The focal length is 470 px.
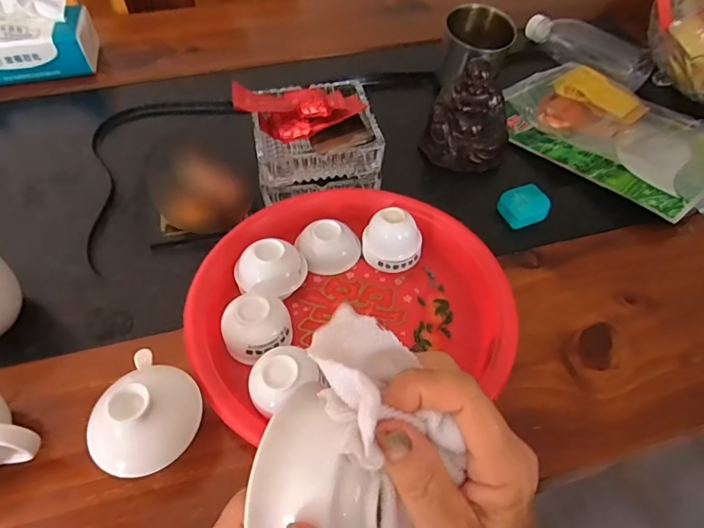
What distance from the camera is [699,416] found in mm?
367

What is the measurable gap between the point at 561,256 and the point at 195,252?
1.155 feet

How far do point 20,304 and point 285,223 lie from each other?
0.759 ft

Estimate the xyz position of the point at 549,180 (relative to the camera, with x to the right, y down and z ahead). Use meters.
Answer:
(0.214, -0.090, 0.514)

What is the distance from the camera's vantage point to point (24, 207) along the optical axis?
485 millimetres

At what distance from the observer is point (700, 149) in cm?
51.4

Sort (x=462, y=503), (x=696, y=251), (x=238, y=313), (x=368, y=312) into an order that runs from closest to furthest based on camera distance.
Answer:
1. (x=462, y=503)
2. (x=238, y=313)
3. (x=368, y=312)
4. (x=696, y=251)

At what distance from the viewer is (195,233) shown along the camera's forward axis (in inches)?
18.95

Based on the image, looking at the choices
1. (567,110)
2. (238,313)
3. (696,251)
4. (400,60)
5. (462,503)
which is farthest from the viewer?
(400,60)

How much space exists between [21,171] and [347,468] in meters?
0.52

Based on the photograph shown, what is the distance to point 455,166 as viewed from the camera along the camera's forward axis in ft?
1.75

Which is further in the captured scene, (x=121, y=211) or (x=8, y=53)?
(x=8, y=53)

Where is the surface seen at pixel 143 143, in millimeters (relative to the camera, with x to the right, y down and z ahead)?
(-240, -139, 552)

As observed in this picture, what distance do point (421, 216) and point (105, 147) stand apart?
373mm

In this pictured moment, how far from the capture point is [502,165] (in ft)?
1.76

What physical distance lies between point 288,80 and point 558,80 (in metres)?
0.35

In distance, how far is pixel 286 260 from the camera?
407mm

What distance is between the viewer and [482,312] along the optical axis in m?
0.39

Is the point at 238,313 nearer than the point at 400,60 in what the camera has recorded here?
Yes

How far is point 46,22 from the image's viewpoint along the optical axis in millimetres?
592

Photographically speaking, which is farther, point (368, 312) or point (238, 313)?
point (368, 312)

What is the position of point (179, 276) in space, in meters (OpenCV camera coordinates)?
(-0.161, 0.011, 0.444)

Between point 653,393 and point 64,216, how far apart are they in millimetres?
556
